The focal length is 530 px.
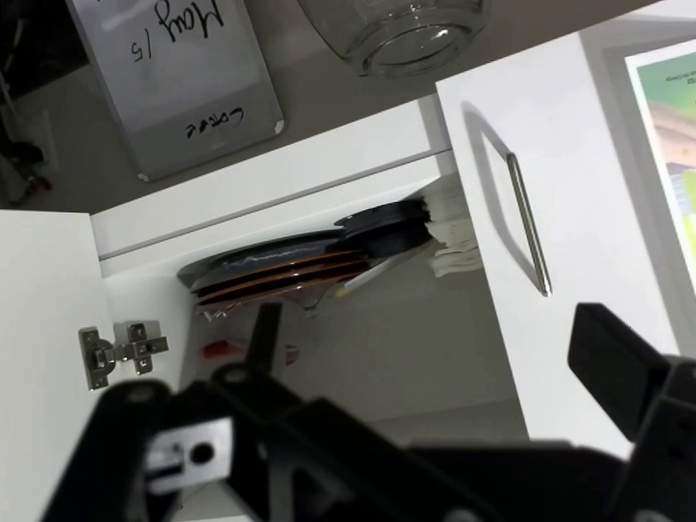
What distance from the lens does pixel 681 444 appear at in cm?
8.9

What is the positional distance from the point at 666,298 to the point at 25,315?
0.540 meters

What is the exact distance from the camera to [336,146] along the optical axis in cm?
45.5

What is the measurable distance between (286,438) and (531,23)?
2.396ft

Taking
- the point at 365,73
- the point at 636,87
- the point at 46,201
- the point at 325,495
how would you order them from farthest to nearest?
the point at 46,201 → the point at 365,73 → the point at 636,87 → the point at 325,495

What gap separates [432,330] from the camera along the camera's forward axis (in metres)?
0.677

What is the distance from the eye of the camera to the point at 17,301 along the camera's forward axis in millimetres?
485

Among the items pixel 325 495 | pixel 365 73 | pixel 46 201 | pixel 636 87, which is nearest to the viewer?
pixel 325 495

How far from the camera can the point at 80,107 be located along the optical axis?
916 millimetres

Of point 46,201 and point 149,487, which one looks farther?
point 46,201

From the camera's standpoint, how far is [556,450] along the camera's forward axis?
3.79 inches

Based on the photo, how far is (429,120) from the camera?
43.3 cm

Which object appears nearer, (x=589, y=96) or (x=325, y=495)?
(x=325, y=495)

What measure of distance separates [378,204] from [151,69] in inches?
21.58

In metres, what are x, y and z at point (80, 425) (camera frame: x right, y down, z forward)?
(-0.265, 0.163, 0.518)

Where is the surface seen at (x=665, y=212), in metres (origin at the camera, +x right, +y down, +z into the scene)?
(0.222, -0.034, 0.382)

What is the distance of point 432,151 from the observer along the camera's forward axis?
433 mm

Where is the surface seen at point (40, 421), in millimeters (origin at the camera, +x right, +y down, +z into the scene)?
(-285, 149, 482)

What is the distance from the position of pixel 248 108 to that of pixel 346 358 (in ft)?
1.311

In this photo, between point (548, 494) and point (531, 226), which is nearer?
point (548, 494)

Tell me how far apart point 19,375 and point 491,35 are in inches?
26.36

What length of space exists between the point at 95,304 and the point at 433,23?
18.35 inches

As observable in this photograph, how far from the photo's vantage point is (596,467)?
92 mm
